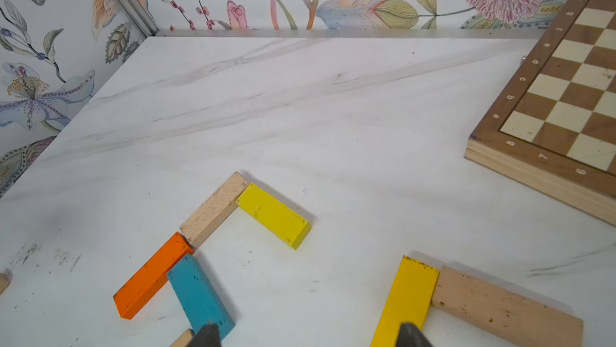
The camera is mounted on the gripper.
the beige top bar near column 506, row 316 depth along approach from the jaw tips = 3.5 inches
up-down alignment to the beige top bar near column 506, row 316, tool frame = down by 3.8 inches
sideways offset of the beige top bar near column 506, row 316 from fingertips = right by 5.6 inches
